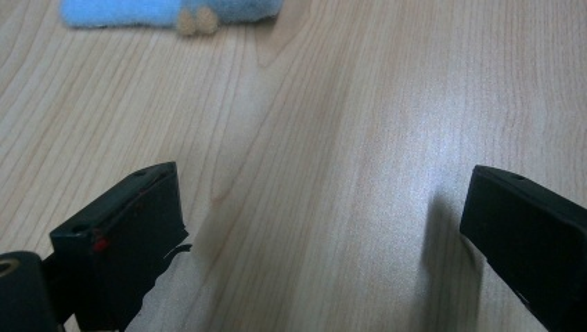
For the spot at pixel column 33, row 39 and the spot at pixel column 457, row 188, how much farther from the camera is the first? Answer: 35 mm.
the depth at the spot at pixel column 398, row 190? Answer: 107 mm.
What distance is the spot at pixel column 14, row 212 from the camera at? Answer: 112 mm.
